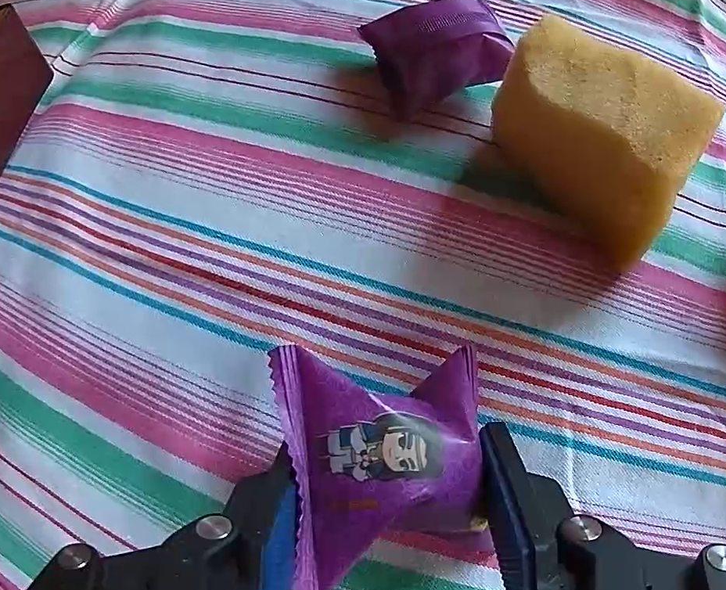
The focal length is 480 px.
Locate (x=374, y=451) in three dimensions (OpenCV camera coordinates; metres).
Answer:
(0.002, 0.033, 0.099)

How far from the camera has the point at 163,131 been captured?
180mm

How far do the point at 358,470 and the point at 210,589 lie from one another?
0.140 feet

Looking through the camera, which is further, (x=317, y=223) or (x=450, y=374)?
(x=317, y=223)

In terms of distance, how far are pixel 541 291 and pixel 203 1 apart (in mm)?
232

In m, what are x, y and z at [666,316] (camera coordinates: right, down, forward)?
(0.102, 0.007, 0.139)

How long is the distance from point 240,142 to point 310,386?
11.1cm

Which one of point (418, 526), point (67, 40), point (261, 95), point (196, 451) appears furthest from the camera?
point (67, 40)

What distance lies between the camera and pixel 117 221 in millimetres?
163

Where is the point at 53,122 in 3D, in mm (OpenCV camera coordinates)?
(-152, -85, 189)

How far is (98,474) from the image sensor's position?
0.125 metres

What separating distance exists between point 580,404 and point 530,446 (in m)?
0.020

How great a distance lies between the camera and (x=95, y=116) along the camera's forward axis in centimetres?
18.8

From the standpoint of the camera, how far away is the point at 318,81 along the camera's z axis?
18.8 centimetres

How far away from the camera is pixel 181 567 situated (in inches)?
2.65

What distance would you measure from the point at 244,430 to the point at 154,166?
0.110 m

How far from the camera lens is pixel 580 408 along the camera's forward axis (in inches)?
5.06

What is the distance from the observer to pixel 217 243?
15.7cm

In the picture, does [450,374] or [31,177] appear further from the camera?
[31,177]

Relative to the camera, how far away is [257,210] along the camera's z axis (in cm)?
16.2

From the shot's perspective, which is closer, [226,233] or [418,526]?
[418,526]

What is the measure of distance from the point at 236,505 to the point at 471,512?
0.177 feet

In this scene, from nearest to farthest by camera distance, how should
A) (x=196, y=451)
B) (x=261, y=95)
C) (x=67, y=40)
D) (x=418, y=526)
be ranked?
1. (x=418, y=526)
2. (x=196, y=451)
3. (x=261, y=95)
4. (x=67, y=40)
